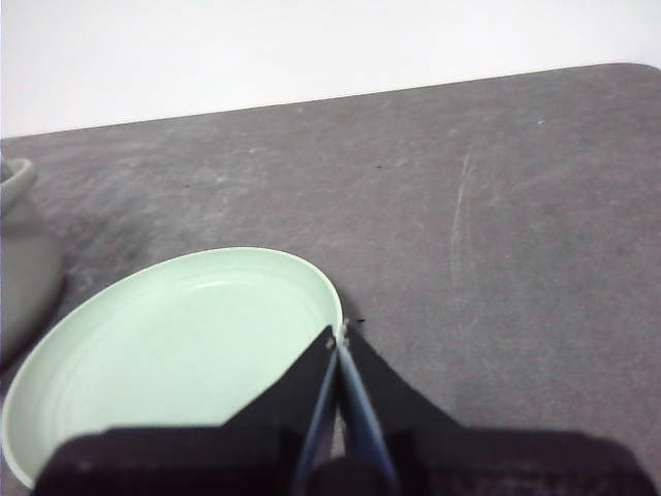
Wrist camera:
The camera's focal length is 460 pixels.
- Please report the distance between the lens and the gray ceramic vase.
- 330mm
